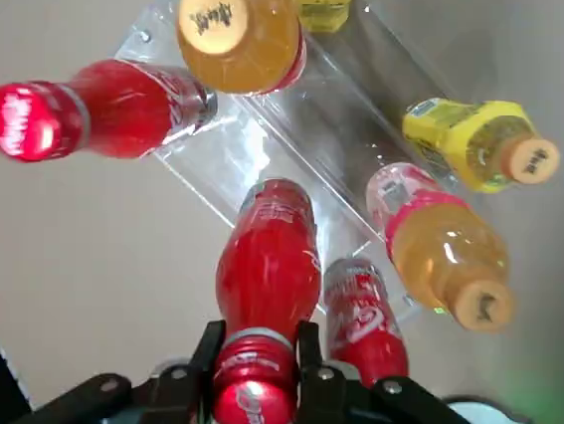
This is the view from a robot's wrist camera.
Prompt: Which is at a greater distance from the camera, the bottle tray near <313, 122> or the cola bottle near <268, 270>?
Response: bottle tray

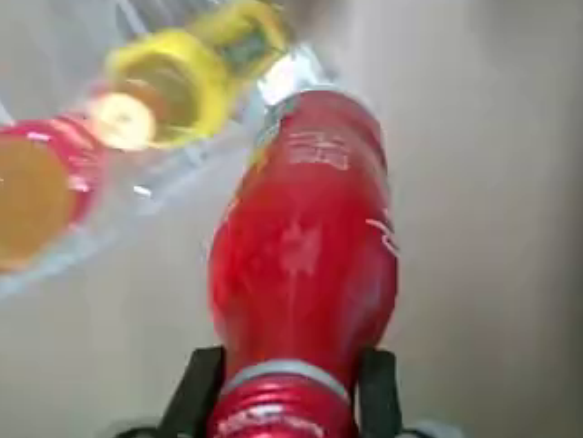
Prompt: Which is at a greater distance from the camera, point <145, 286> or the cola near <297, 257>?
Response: point <145, 286>

